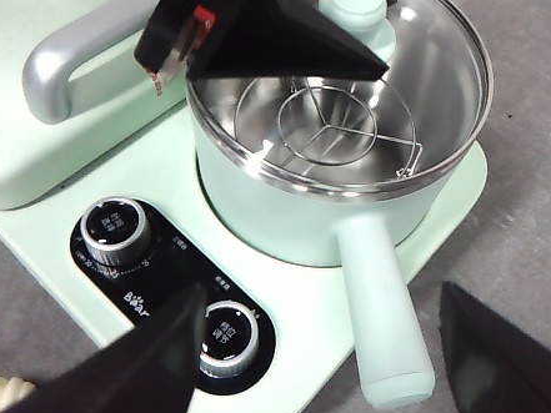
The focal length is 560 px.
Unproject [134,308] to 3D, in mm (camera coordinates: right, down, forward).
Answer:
(-73, 53, 306)

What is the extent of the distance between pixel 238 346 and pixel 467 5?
1.340 feet

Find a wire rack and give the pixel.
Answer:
(317, 132)

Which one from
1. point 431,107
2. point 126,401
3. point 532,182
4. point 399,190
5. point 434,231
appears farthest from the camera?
point 532,182

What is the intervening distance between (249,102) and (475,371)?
0.762ft

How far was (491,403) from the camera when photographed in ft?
0.303

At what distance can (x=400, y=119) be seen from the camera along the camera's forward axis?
1.075ft

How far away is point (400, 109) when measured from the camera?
0.327 meters

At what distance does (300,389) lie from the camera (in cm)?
29.0

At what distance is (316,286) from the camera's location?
317 mm

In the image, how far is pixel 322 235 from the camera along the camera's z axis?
11.04 inches

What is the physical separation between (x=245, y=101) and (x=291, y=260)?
0.301ft

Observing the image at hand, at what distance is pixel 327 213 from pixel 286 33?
8.6 cm

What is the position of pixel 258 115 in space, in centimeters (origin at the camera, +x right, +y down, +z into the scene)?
(-1.0, -5.1, 31.0)

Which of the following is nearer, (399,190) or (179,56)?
(179,56)

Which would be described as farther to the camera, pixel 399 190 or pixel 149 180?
pixel 149 180

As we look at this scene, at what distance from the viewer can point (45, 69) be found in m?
0.296

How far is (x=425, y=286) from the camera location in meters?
0.382
